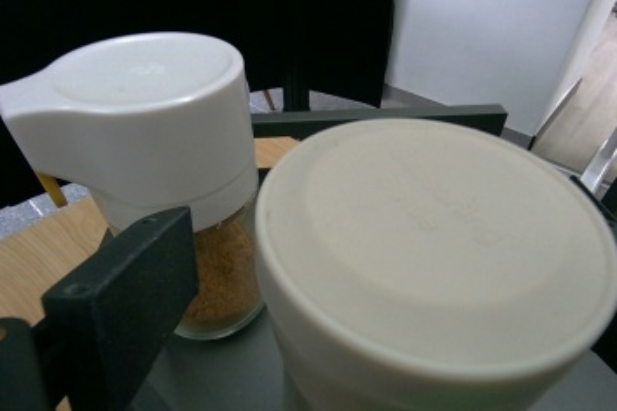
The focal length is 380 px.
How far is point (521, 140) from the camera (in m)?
1.753
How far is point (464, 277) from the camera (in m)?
0.054
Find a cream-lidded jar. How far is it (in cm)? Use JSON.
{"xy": [436, 254], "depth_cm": 5.7}
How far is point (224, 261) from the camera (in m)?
0.150
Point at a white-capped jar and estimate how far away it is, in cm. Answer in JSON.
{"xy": [151, 140], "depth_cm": 10.1}
